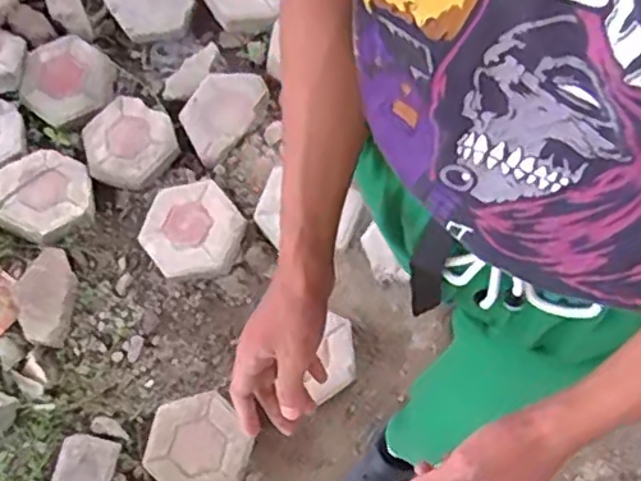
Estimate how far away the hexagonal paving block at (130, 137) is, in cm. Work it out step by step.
Edges: (83, 143), (178, 144)
True size ≈ 21.0 cm
Size in the image = √((178 − 83)² + (144 − 143)²) = 95 px
Focal length ≈ 710 px
Depth = focal length × true size / size in the image = 710 × 21.0 / 95 = 156.9 cm
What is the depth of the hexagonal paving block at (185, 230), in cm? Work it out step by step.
Edges: (139, 233), (245, 233)
True size ≈ 22.2 cm
Size in the image = 245 − 139 = 106 px
Depth = focal length × true size / size in the image = 710 × 22.2 / 106 = 148.7 cm
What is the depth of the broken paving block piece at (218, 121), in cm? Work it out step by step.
Edges: (192, 146), (261, 77)
True size ≈ 21.1 cm
Size in the image = √((261 − 192)² + (146 − 77)²) = 98 px
Depth = focal length × true size / size in the image = 710 × 21.1 / 98 = 152.9 cm
